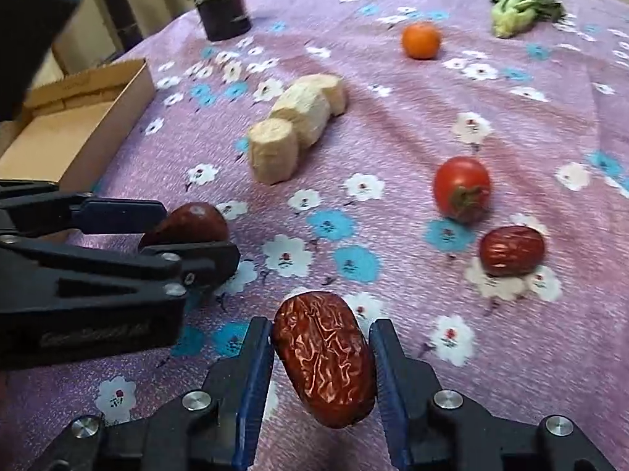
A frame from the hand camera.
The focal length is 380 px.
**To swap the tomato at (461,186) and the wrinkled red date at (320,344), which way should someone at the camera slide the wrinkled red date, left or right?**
right

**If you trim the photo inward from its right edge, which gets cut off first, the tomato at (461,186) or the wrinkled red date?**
the tomato

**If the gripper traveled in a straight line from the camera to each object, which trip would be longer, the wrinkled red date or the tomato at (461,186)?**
the tomato

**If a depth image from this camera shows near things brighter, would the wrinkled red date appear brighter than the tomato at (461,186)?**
yes

